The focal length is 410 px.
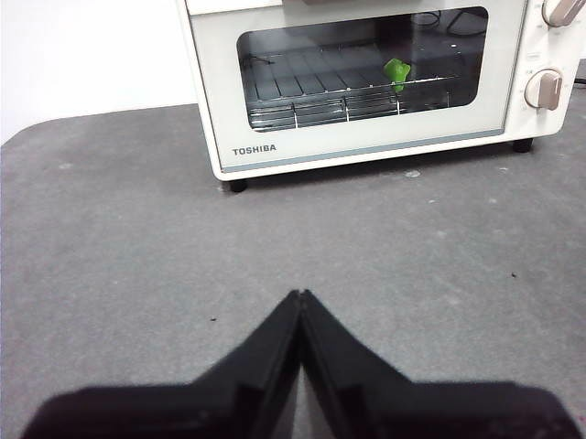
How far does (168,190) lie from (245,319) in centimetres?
22.7

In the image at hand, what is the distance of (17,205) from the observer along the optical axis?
464 millimetres

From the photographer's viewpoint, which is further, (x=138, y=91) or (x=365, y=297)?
(x=138, y=91)

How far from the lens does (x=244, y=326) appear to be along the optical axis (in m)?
0.287

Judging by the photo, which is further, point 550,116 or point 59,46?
point 59,46

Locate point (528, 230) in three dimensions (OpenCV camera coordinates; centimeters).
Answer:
(19.1, 0.8, 34.8)

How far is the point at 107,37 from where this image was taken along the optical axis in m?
0.664

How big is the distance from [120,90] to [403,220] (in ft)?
1.857

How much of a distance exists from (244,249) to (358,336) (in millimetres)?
135

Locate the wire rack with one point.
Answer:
(330, 100)

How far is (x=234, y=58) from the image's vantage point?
0.352m

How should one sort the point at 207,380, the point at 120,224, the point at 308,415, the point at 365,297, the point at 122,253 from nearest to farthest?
the point at 207,380
the point at 308,415
the point at 365,297
the point at 122,253
the point at 120,224

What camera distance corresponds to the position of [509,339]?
25.8cm

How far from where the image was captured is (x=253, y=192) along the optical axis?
17.42 inches

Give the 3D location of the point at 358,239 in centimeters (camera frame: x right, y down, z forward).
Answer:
(5.1, 1.7, 35.8)

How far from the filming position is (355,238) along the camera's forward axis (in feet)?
1.180

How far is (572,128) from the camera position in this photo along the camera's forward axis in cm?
50.8

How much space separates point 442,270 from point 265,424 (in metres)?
0.267
